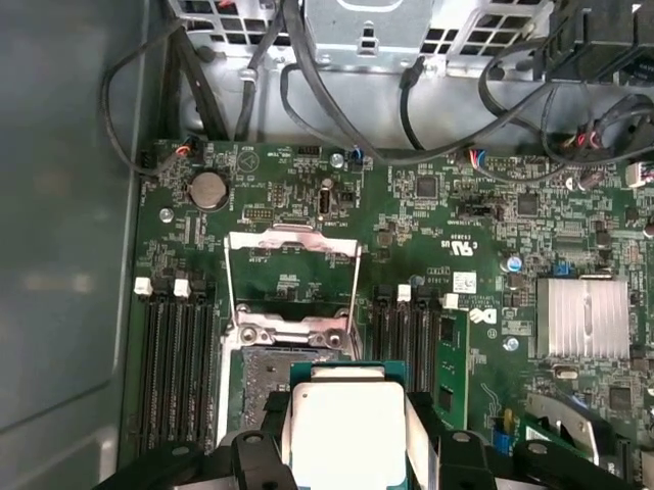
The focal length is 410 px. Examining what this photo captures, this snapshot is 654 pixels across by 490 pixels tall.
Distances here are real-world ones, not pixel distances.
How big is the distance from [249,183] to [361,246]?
72 mm

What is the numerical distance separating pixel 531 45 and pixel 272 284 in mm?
196

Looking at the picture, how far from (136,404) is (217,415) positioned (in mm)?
44

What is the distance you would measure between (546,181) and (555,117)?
0.142ft

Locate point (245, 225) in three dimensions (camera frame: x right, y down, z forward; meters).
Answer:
(-0.044, -0.014, 0.228)

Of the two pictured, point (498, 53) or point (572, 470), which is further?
point (498, 53)

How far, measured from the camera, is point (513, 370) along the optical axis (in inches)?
8.72

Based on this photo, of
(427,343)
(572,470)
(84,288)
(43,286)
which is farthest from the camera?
(427,343)

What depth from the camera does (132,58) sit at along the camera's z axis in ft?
0.669

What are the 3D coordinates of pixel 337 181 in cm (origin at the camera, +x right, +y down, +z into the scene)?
(0.7, -3.9, 23.0)

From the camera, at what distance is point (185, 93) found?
24.9 cm

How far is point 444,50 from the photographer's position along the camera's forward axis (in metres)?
0.240

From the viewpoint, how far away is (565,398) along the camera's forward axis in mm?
186

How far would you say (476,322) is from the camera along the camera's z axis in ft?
0.734

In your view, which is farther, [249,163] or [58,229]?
[249,163]

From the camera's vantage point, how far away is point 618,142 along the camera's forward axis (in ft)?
0.762

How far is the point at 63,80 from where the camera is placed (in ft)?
0.534

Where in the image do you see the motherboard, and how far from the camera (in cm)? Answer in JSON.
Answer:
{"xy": [429, 230], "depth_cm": 22.8}

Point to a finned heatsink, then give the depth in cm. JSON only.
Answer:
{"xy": [582, 319], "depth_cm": 21.3}
